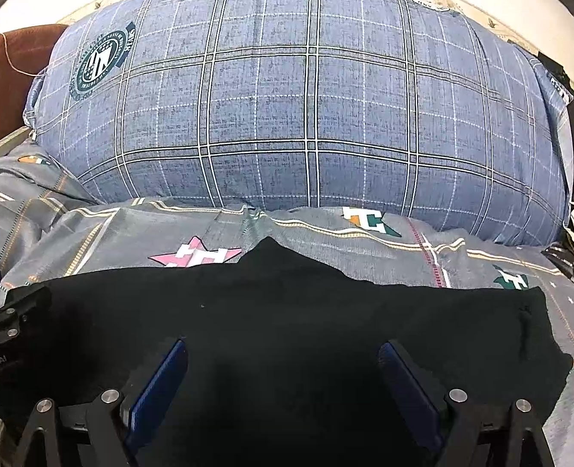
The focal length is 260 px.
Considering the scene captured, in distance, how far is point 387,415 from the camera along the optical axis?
0.112m

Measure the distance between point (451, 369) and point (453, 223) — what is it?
1.078 feet

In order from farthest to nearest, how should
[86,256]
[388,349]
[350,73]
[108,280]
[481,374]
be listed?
[350,73], [86,256], [108,280], [481,374], [388,349]

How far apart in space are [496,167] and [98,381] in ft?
1.900

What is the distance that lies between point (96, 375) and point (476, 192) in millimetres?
533

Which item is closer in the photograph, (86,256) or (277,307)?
(277,307)

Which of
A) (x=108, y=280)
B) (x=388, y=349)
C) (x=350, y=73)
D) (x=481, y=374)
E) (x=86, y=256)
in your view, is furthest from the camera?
(x=350, y=73)

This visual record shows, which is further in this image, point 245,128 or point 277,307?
point 245,128

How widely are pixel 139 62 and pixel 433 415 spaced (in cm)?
53.0

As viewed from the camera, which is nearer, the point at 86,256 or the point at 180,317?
the point at 180,317

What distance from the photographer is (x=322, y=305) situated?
18.2 cm

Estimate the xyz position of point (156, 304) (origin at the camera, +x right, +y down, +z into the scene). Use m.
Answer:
(-0.091, 0.047, 0.162)

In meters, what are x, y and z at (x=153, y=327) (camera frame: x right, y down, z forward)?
(-0.086, 0.058, 0.145)

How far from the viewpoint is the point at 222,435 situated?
0.326ft

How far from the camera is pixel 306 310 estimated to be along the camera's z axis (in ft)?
0.581

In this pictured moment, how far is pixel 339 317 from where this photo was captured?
17.3cm

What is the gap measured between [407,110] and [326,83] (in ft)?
0.418

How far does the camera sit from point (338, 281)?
0.207m

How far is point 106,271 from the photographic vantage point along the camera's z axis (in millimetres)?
181

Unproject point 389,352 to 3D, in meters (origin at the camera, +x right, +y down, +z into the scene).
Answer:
(0.046, 0.051, 0.101)

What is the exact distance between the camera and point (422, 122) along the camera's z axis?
345mm

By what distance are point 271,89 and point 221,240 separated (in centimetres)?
22.9

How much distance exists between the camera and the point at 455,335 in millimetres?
160
